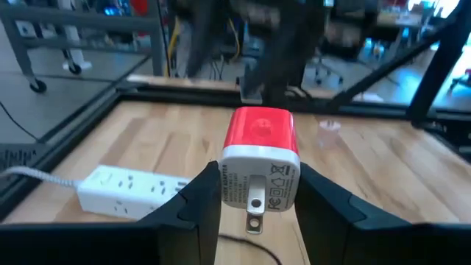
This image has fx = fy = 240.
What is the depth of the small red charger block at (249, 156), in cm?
9.0
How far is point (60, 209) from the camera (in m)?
0.287
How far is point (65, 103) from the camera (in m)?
1.931
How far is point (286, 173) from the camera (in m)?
0.090
